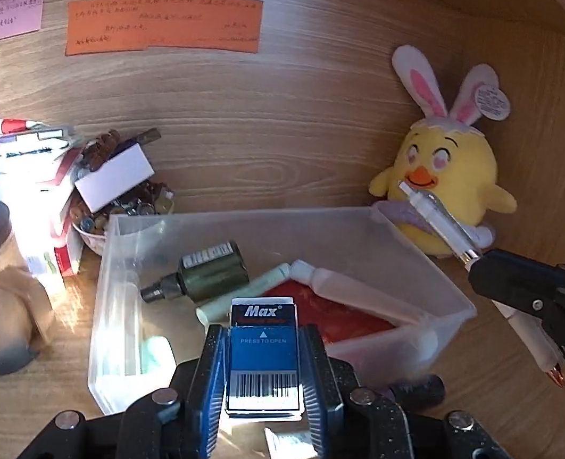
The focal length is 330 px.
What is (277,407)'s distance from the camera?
0.327ft

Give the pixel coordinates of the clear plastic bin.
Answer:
(441, 281)

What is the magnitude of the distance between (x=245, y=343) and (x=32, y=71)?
0.348m

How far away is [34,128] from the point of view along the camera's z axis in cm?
25.5

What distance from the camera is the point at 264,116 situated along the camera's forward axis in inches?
14.61

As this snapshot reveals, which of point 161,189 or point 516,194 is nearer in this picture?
point 161,189

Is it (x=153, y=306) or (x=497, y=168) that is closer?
(x=153, y=306)

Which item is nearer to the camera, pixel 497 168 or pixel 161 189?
pixel 161 189

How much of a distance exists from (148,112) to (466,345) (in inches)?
16.20

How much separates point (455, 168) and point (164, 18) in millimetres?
356

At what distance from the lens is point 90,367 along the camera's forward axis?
0.126m

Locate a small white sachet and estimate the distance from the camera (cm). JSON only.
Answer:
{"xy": [289, 443], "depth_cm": 17.1}

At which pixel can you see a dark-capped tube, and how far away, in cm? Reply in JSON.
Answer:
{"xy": [417, 390], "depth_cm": 20.1}

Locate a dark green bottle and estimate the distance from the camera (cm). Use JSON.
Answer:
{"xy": [207, 273], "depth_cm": 25.7}

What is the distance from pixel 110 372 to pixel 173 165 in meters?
0.273

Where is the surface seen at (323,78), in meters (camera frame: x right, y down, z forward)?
(0.052, -0.185, 0.369)

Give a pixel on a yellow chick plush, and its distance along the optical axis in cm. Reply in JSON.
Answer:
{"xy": [446, 175], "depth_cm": 34.4}

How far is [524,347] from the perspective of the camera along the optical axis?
0.277m

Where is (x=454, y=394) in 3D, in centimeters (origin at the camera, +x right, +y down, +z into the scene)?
(14.9, 13.7, 22.4)

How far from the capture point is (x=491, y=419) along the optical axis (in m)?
0.201

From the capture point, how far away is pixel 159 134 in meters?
0.326

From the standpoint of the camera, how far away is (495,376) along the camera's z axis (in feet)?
0.795
